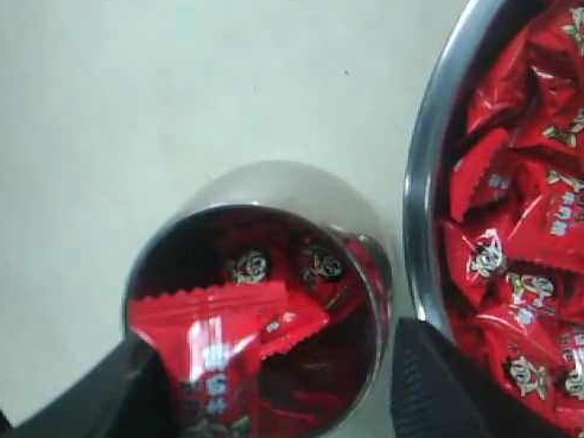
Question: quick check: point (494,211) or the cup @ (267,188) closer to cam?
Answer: cup @ (267,188)

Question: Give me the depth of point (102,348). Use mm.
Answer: 245

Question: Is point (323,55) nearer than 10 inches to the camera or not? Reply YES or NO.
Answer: YES

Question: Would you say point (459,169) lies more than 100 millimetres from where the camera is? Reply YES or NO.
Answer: YES

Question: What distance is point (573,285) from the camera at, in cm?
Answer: 19.6

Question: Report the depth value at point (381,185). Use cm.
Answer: 21.3

